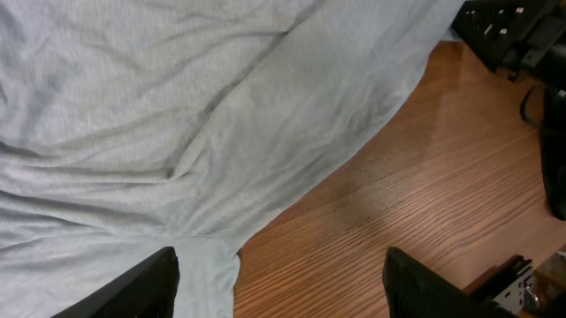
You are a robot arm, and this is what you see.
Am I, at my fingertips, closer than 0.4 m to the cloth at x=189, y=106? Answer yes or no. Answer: yes
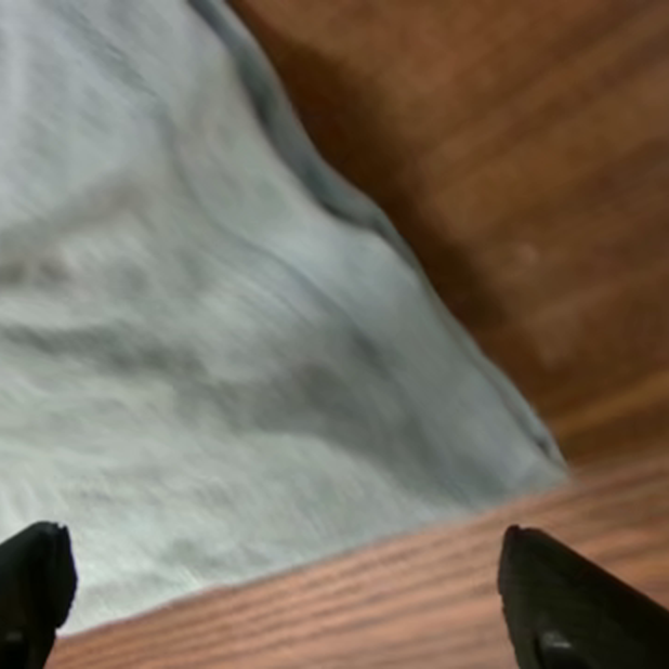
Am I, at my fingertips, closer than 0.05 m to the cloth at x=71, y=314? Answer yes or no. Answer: no
